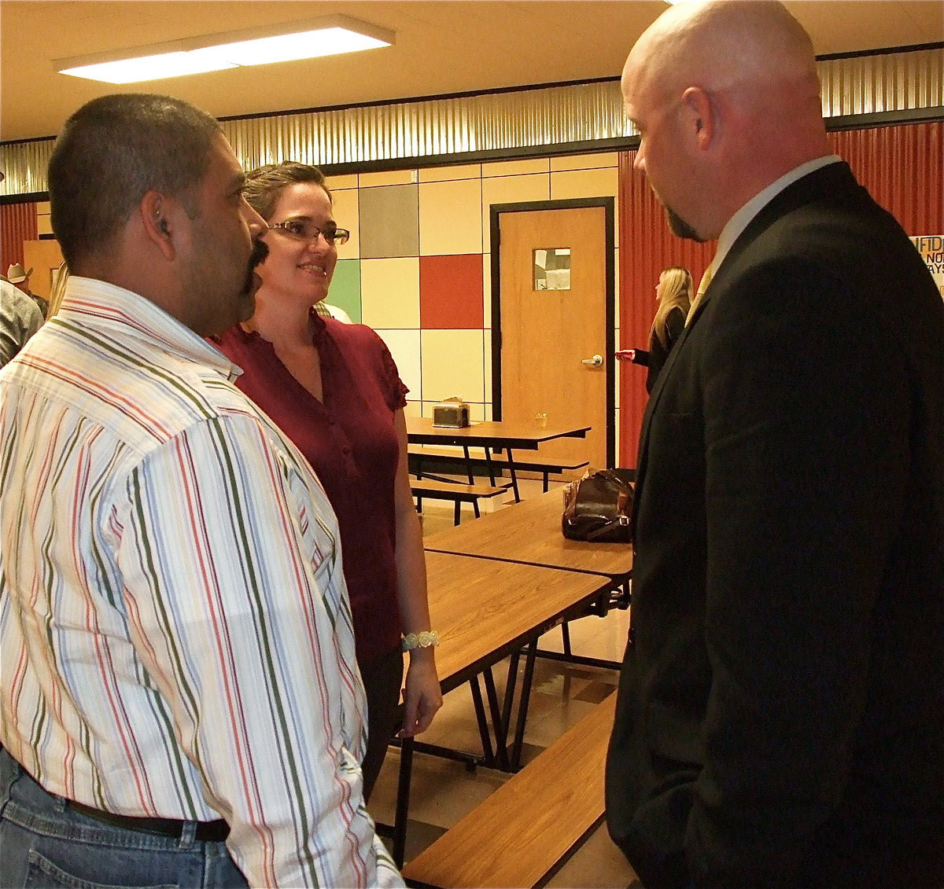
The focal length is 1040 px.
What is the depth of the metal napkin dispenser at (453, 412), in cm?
690.6
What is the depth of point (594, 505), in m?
3.484
